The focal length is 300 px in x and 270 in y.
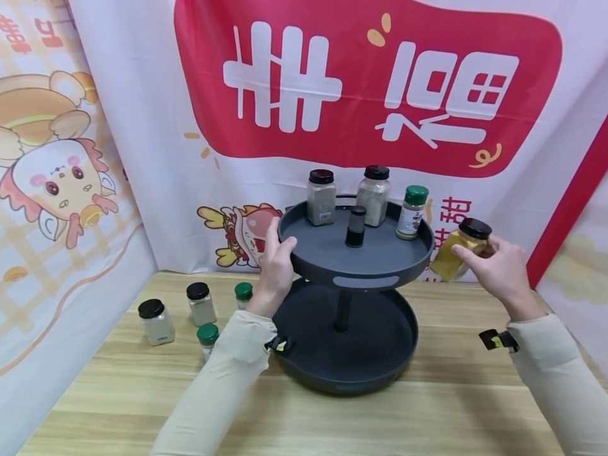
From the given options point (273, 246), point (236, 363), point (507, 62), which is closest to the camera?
point (236, 363)

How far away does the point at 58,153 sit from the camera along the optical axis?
1.798 feet

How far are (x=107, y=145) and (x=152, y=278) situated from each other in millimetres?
383

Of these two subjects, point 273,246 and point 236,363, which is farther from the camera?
point 273,246

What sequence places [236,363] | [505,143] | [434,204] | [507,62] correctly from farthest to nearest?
1. [434,204]
2. [505,143]
3. [507,62]
4. [236,363]

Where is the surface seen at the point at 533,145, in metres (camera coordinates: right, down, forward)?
(0.449, -0.180, 0.567)

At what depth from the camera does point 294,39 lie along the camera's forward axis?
0.516m

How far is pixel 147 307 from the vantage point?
1.992 feet

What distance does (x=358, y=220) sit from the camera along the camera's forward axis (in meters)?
0.483

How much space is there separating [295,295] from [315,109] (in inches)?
18.00

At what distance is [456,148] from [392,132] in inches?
5.50

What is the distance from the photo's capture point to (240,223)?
0.760 m

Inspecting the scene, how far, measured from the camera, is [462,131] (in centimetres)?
58.6

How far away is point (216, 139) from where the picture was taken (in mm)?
628

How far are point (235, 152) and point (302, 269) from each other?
34.8 centimetres

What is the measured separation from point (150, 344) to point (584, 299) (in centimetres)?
93.8

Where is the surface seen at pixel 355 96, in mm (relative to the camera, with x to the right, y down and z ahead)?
(96, -271, 559)

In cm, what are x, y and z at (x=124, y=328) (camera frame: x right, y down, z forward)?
(-38.6, 24.0, 68.5)

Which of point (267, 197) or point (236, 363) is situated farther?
point (267, 197)

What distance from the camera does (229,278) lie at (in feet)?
2.676

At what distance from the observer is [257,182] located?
692 millimetres

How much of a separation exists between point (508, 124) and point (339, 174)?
0.343 meters
